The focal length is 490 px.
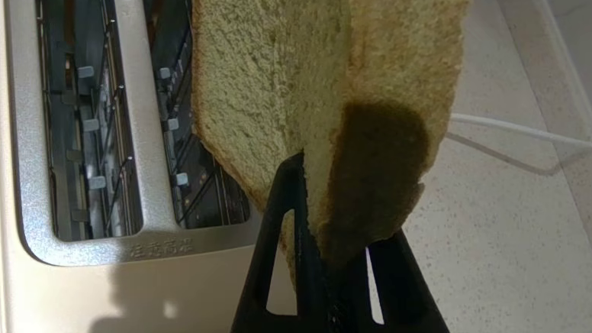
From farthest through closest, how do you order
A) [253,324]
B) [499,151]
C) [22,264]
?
[499,151] > [22,264] > [253,324]

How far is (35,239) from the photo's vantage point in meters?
0.142

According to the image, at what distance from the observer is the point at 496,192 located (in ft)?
1.586

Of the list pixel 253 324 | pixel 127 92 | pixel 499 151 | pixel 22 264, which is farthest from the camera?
pixel 499 151

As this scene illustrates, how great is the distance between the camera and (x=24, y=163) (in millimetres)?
148

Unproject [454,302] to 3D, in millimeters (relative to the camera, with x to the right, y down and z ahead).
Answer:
(131, 114, 411)

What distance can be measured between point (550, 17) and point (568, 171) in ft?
0.558

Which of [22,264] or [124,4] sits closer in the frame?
[22,264]

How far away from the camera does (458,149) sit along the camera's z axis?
1.594 feet

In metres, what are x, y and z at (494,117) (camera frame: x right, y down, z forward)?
(0.205, -0.050, 0.524)

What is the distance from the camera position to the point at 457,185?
46.7cm

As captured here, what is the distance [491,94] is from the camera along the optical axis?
53.5 centimetres

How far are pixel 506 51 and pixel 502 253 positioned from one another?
24.4 cm

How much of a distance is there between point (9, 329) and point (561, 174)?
1.765 ft

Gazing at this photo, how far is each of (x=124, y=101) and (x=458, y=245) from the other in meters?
0.338

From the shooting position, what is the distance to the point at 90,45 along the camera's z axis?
0.802 ft

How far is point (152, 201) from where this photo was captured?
0.172 meters

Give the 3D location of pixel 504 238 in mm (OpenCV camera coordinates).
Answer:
(193, 67, 463)

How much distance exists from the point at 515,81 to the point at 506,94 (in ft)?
0.084

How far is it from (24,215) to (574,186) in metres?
0.531

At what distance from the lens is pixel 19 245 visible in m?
0.140

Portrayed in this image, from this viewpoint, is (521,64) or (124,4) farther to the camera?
(521,64)
